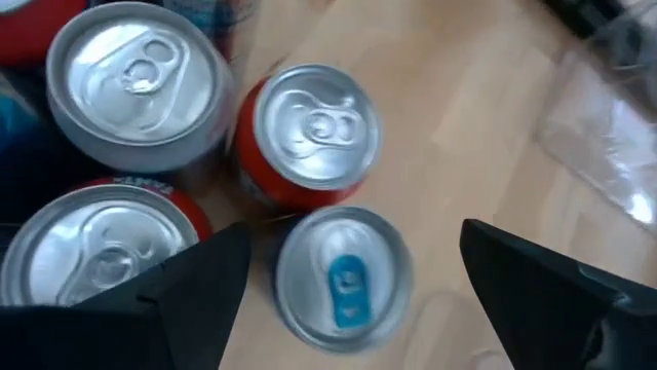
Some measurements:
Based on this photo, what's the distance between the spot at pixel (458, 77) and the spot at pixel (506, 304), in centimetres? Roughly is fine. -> 29cm
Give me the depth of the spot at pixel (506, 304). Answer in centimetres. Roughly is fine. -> 9cm
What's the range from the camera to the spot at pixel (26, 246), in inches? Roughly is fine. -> 4in
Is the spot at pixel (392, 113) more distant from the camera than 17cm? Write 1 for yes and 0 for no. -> 1
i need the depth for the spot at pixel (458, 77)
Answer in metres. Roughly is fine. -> 0.32m
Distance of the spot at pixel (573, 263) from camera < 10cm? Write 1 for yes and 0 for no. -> 1
